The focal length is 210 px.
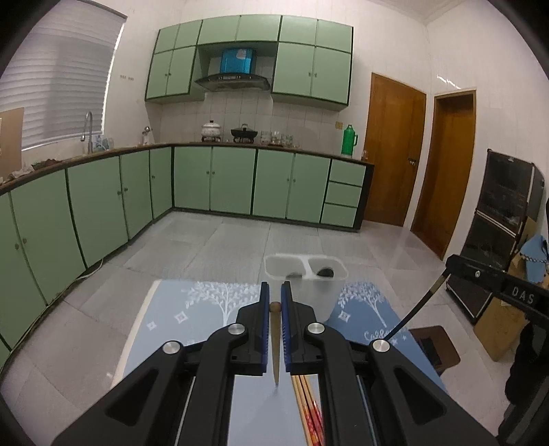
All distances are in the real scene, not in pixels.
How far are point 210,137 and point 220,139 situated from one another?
0.498 ft

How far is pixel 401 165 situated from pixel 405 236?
967mm

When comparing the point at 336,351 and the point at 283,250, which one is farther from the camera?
the point at 283,250

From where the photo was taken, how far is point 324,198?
2.10 meters

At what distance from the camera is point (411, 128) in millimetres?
2140

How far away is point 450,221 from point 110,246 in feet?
10.96

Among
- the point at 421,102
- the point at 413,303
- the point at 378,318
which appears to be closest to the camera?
the point at 378,318

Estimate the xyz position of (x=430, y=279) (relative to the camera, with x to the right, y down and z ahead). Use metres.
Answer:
(1.414, 0.418, 1.493)

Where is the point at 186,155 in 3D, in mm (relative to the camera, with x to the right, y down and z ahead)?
(-941, -831, 1993)

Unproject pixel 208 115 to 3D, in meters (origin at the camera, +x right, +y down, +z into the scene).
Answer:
(-0.845, -1.496, 2.285)

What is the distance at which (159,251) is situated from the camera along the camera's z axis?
1.47m

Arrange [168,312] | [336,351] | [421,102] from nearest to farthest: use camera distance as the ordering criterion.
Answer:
[336,351], [168,312], [421,102]

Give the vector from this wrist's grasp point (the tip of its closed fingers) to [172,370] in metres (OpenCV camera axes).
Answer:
(-0.032, 0.008, -0.080)

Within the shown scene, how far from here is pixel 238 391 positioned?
0.818ft

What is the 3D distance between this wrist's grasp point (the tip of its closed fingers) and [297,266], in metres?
0.26

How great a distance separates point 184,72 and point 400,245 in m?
3.15

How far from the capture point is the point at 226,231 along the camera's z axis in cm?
191.7

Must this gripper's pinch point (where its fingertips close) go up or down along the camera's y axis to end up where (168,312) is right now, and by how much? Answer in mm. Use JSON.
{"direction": "down", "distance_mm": 128}

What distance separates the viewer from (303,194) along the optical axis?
210.0cm

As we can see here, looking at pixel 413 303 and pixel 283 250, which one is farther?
pixel 283 250

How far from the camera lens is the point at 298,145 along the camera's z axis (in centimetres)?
240.0

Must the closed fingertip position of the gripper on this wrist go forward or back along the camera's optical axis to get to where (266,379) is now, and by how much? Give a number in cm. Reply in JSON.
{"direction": "forward", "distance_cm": 14.6}

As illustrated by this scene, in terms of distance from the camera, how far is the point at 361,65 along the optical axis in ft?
6.10

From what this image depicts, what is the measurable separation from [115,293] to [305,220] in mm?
1873

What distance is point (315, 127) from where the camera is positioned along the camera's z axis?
228.8cm

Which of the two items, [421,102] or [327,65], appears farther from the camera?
[421,102]

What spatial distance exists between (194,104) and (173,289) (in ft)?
8.73
